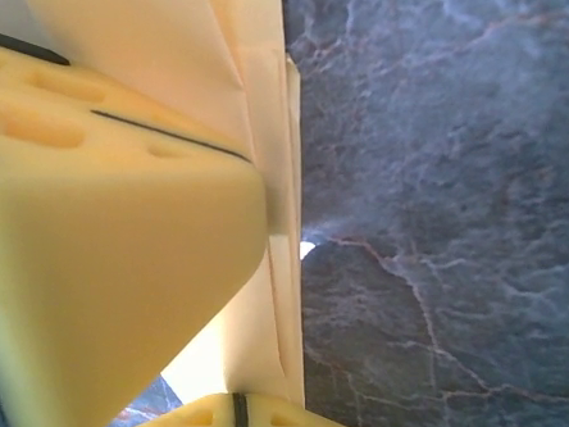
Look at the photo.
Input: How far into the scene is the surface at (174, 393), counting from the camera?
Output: 103 mm.
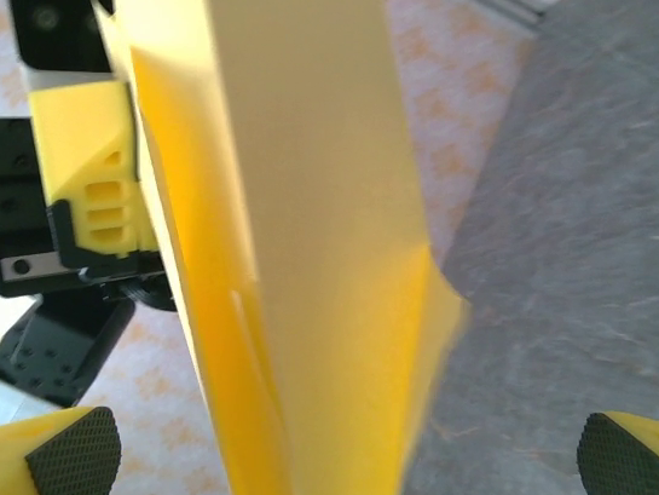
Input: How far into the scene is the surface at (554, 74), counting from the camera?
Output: 586 mm.
